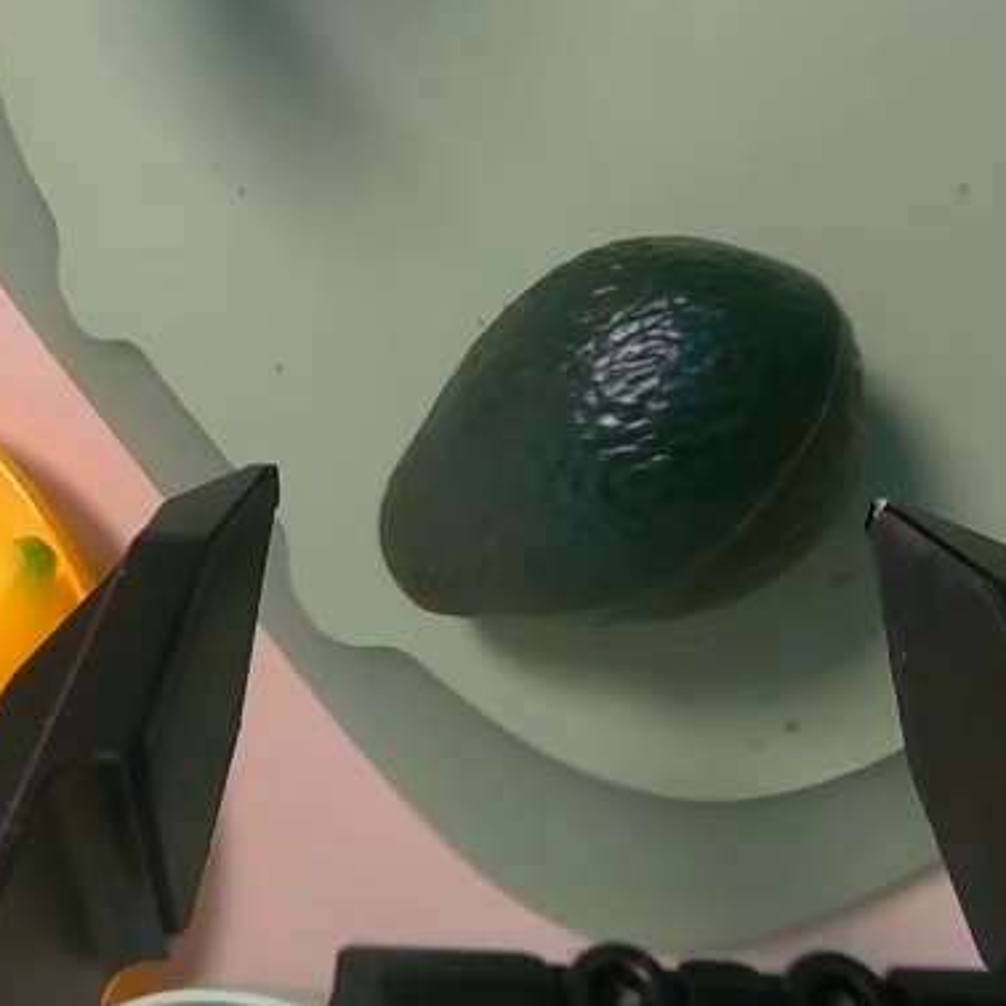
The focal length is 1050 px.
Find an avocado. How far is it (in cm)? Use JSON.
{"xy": [629, 427], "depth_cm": 13.6}
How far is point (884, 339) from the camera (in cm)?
17.8
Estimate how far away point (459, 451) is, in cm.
15.8
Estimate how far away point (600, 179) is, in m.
0.20
